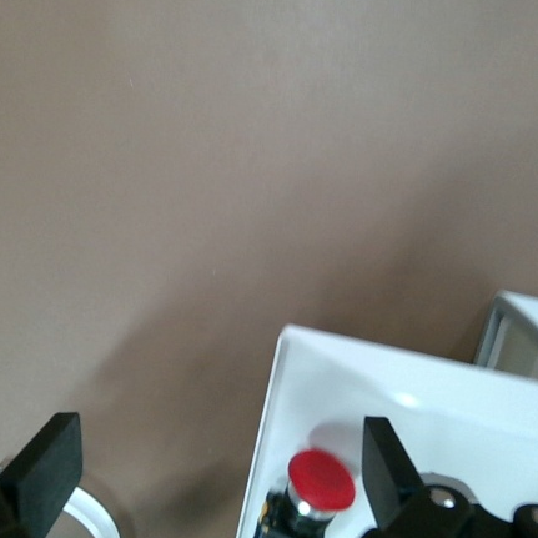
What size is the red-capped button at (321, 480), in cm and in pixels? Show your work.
True size ≈ 3.7 cm
Edges: (296, 455), (348, 507)
Size in the image = √((348 - 296)² + (507 - 455)²) = 74 px
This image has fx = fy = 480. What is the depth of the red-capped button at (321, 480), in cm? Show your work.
Distance = focal length · true size / size in the image = 480 · 3.7 / 74 = 24.0 cm
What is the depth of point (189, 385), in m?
0.44
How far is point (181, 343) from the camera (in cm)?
43.5
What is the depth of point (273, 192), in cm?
39.0
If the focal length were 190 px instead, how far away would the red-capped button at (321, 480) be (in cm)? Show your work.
Distance = focal length · true size / size in the image = 190 · 3.7 / 74 = 9.5 cm
